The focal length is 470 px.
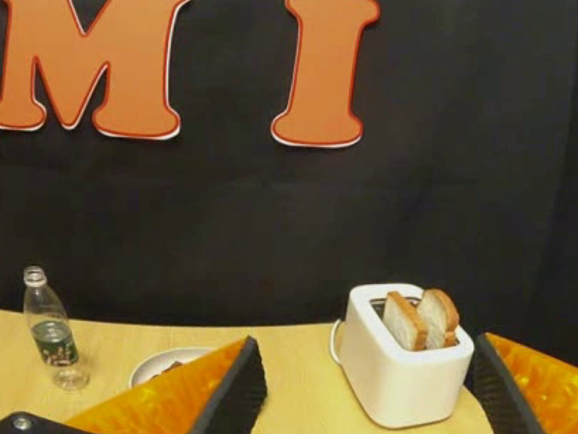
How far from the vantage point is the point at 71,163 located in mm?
729

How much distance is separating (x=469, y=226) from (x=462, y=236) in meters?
0.027

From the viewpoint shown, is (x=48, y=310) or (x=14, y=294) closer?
(x=48, y=310)

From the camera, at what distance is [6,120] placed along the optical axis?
26.71 inches

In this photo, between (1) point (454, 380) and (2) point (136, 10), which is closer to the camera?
(1) point (454, 380)

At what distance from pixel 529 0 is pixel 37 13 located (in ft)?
3.114

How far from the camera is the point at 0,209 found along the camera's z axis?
747mm

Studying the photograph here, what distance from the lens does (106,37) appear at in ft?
2.121

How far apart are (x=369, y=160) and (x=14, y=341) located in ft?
2.505

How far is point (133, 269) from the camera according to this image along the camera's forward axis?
2.690ft

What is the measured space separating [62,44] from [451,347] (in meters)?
0.762

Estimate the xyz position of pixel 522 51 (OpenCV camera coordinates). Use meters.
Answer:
(0.466, -0.369, 0.768)

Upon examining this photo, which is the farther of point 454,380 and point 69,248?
point 69,248

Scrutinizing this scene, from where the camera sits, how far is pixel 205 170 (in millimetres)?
764

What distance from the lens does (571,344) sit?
2.663ft

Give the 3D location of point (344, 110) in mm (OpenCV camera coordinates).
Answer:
(93, -205, 756)

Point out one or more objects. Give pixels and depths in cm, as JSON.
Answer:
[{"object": "toaster", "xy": [400, 366], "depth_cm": 49.2}]

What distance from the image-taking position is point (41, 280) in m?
0.537
